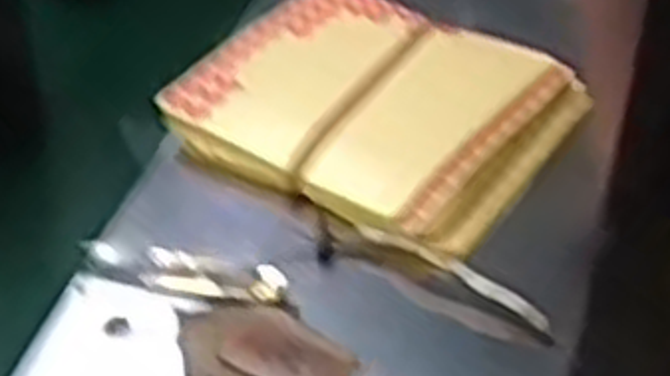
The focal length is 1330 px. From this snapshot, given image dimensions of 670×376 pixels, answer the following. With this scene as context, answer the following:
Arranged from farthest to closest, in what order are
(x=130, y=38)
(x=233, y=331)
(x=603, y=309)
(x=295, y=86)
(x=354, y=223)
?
1. (x=603, y=309)
2. (x=130, y=38)
3. (x=295, y=86)
4. (x=354, y=223)
5. (x=233, y=331)

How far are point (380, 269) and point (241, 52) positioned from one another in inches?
6.63

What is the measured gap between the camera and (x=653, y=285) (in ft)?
4.351

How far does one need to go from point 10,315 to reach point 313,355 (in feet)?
0.925

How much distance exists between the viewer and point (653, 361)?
1427 mm

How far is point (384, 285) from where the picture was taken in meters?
0.687

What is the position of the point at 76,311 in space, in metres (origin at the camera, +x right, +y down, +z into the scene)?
(-0.129, 0.061, 0.652)

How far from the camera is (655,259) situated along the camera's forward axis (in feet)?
4.218

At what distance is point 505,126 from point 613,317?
0.691 meters

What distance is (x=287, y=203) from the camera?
2.368ft

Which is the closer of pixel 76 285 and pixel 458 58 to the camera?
pixel 76 285

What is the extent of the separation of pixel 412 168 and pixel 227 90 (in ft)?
0.379

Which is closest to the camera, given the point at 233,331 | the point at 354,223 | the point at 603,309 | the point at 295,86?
the point at 233,331

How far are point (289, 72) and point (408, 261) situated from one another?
16.2 centimetres

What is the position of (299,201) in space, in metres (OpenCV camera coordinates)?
(-0.019, 0.008, 0.718)

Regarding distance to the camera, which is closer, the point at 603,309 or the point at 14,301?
the point at 14,301

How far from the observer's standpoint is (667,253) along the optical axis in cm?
126.8

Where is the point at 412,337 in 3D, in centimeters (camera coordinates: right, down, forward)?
(3.8, 7.4, 66.0)

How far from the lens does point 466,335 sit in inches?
26.12

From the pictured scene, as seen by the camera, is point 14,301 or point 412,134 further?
point 14,301

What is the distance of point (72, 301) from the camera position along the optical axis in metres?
0.654

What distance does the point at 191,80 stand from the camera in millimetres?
756

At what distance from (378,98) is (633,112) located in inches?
16.79
